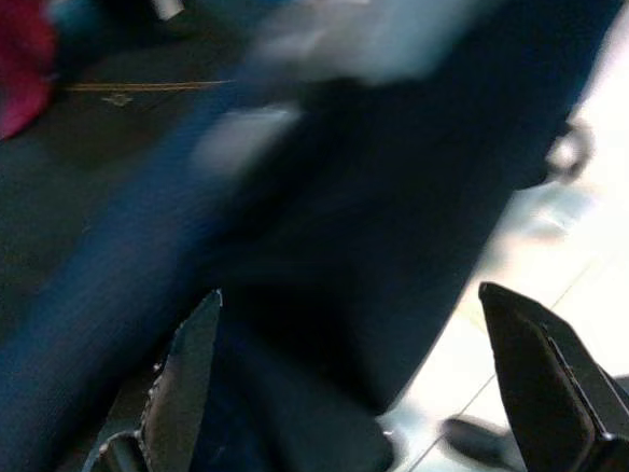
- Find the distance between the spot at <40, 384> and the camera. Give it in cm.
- 7.0cm or so.
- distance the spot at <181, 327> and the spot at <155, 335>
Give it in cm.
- roughly 0.5cm
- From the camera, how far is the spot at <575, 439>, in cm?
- Maybe 7.0cm.
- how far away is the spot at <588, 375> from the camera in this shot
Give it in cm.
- That's 7.4cm.
